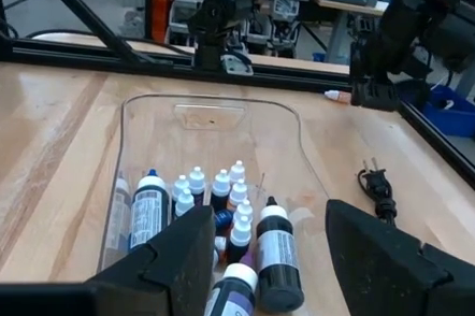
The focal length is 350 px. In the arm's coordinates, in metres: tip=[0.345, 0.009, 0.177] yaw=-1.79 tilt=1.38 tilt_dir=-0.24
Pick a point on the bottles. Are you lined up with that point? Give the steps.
Bottles: at (236, 226)
Where the gripper would land if it went straight down: below the picture
Offset right in the picture ≈ 0.003 m
Offset up in the picture ≈ 0.133 m
Picture right, in the arm's axes = (cos(yaw), sin(yaw)) = (cos(-1.79), sin(-1.79)) = (-0.217, -0.976)
Picture up, in the arm's axes = (-sin(yaw), cos(yaw)) = (0.976, -0.217)
Move = offset right × picture right + offset up × picture up = 0.003 × (-0.217, -0.976) + 0.133 × (0.976, -0.217) = (0.129, -0.032) m
New position = tip + move = (0.345, 0.009) + (0.129, -0.032) = (0.474, -0.023) m
Distance to move = √(0.129² + (-0.032)²) = 0.133 m
Lined up (within 0.02 m)? 0.133 ≥ 0.02, so no
